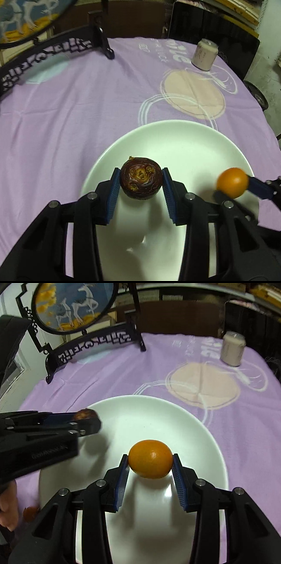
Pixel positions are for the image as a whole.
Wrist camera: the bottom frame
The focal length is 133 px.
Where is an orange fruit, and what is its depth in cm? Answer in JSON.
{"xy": [150, 458], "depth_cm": 10.2}
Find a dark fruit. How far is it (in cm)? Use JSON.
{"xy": [86, 414], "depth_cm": 15.1}
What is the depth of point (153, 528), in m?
0.120
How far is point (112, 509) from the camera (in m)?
0.060
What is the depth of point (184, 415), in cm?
17.5
